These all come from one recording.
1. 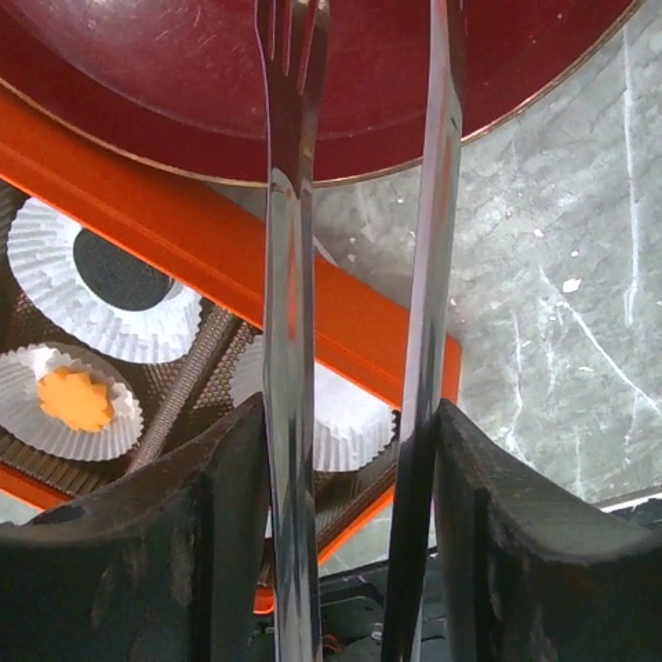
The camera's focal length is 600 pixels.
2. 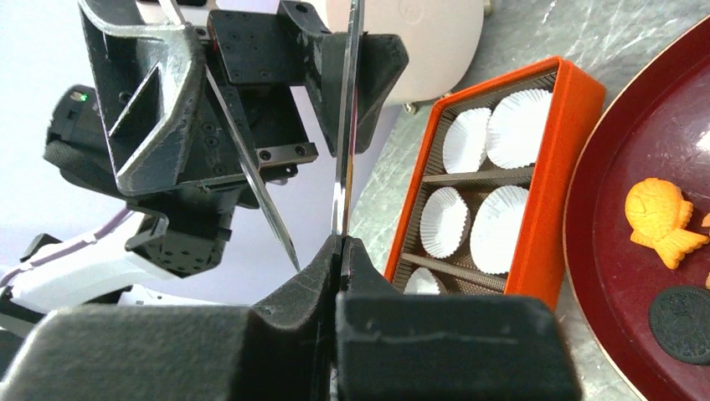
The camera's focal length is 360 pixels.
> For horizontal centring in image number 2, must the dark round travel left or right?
Left.
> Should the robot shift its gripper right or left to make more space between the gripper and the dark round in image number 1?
Right.
